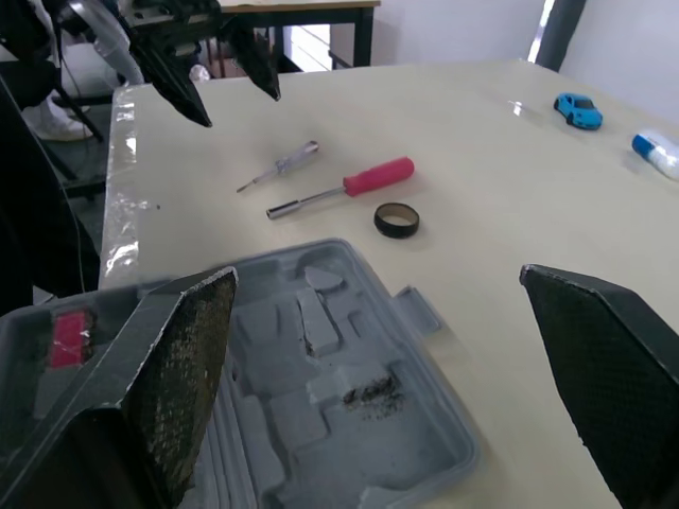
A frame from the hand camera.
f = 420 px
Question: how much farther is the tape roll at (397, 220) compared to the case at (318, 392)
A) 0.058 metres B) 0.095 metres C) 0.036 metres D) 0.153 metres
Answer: D

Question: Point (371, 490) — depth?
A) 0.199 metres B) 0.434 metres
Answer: A

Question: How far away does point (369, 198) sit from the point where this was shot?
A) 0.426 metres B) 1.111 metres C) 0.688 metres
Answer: A

